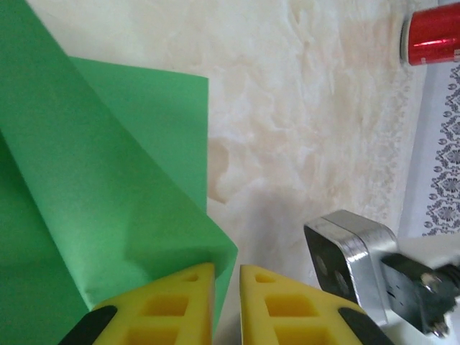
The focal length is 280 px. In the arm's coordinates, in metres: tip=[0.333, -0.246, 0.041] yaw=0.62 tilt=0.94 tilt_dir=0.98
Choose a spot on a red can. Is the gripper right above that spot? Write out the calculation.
Red can: pixel (430, 37)
Where the gripper would land: (222, 275)
Offset right in the picture ≈ 0.364 m
Offset up in the picture ≈ 0.158 m
Picture right, in the arm's axes = (cos(yaw), sin(yaw)) = (cos(0.62), sin(0.62)) = (0.814, 0.581)
Picture up, in the arm's axes = (-sin(yaw), cos(yaw)) = (-0.581, 0.814)
Move = offset right × picture right + offset up × picture up = 0.364 × (0.814, 0.581) + 0.158 × (-0.581, 0.814) = (0.204, 0.340) m
New position = tip + move = (0.333, -0.246) + (0.204, 0.340) = (0.537, 0.094) m
Distance to move = √(0.204² + 0.340²) = 0.397 m
Lined up (within 0.02 m)? 0.397 ≥ 0.02, so no
